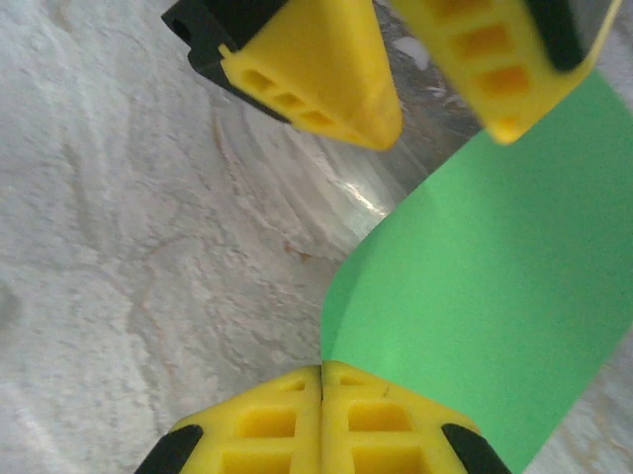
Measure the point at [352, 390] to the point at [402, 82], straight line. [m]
0.160

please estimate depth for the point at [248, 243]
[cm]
15.0

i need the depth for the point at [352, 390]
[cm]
7.5

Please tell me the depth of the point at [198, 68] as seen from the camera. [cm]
11.2

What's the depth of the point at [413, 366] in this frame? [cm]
13.9

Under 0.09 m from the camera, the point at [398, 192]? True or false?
False.

